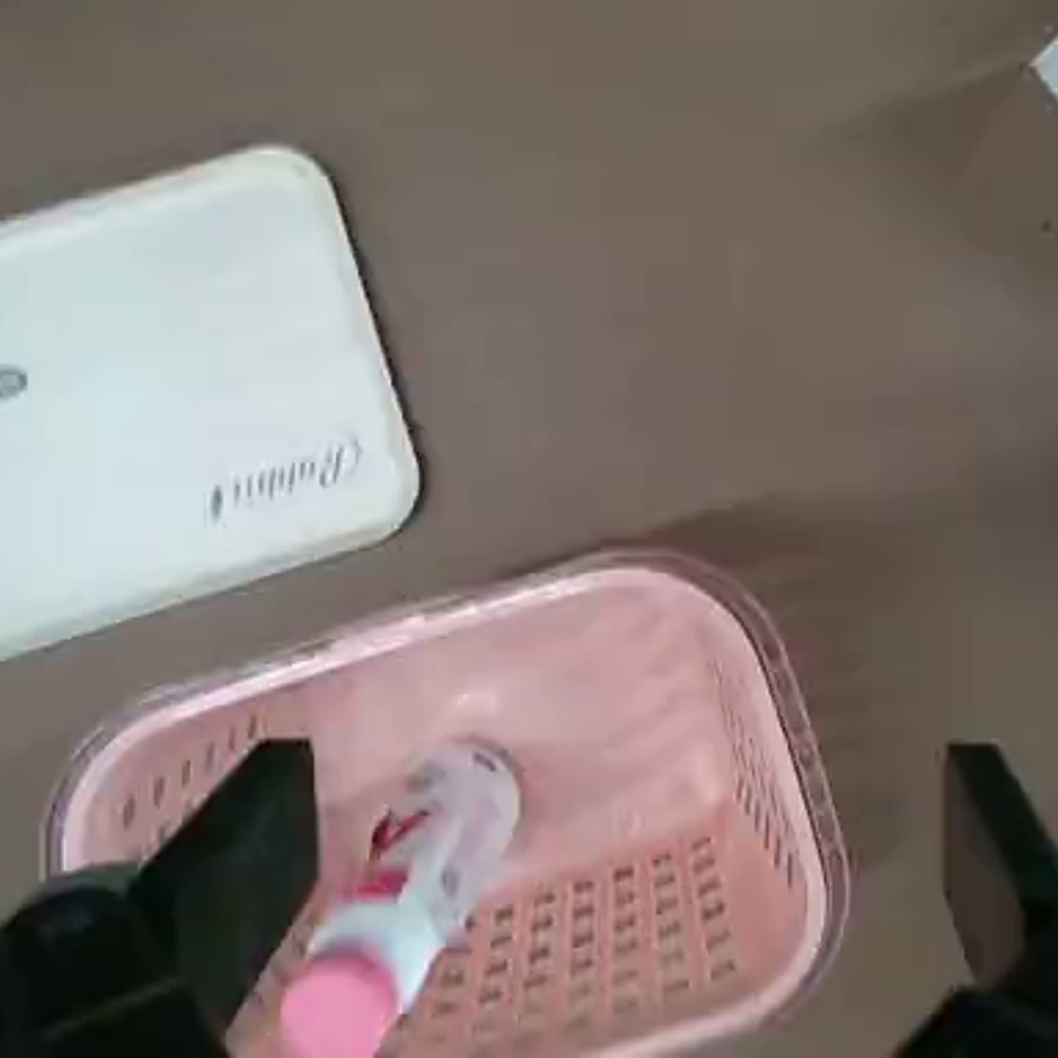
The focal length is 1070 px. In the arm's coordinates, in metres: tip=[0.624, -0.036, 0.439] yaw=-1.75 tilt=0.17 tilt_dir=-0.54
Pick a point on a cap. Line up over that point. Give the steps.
Cap: pixel (343, 1004)
Where the gripper would land: (642, 563)
Error right in the image: about -0.104 m
Error up in the image: about -0.147 m
Image right, in the arm's axes = (cos(yaw), sin(yaw)) = (cos(-1.75), sin(-1.75)) = (-0.178, -0.984)
Image up, in the arm's axes = (-sin(yaw), cos(yaw)) = (0.984, -0.178)
Move = error right * image right + error up * image up = -0.104 * (-0.178, -0.984) + (-0.147) * (0.984, -0.178) = (-0.126, 0.129) m
Target = tip + move = (0.624, -0.036) + (-0.126, 0.129) = (0.498, 0.093) m
Distance to move = sqrt((-0.126)^2 + 0.129^2) = 0.180 m
Lined up to begin with (within 0.02 m)? 0.180 >= 0.02, so no
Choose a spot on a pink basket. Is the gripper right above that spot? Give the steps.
Pink basket: pixel (668, 905)
Where the gripper would land: (642, 563)
Error right in the image: about 0.012 m
Error up in the image: about -0.177 m
Image right, in the arm's axes = (cos(yaw), sin(yaw)) = (cos(-1.75), sin(-1.75)) = (-0.178, -0.984)
Image up, in the arm's axes = (-sin(yaw), cos(yaw)) = (0.984, -0.178)
Move = error right * image right + error up * image up = 0.012 * (-0.178, -0.984) + (-0.177) * (0.984, -0.178) = (-0.176, 0.020) m
Target = tip + move = (0.624, -0.036) + (-0.176, 0.020) = (0.448, -0.016) m
Distance to move = sqrt((-0.176)^2 + 0.020^2) = 0.177 m
Lined up (within 0.02 m)? 0.177 >= 0.02, so no
